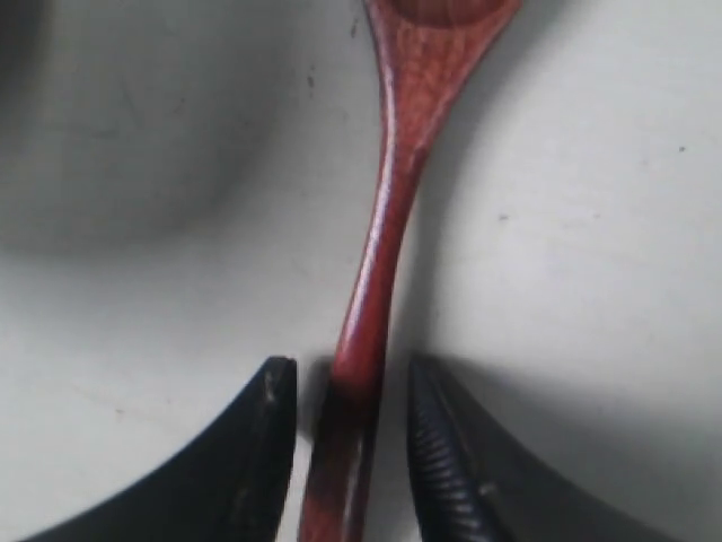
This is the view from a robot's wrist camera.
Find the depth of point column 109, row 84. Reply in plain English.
Seen from the camera, point column 109, row 84 lies at a depth of 0.128 m.
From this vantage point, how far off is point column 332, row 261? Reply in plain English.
From the lens, point column 332, row 261 is about 0.127 m away.
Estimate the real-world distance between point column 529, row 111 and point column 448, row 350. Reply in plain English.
Measured point to point, point column 529, row 111 and point column 448, row 350 are 0.055 m apart.
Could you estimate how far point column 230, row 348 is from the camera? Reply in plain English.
Point column 230, row 348 sits 0.132 m from the camera.
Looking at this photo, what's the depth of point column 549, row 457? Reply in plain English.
The image puts point column 549, row 457 at a depth of 0.127 m.
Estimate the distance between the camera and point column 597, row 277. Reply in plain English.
The camera's distance to point column 597, row 277 comes out to 0.121 m.
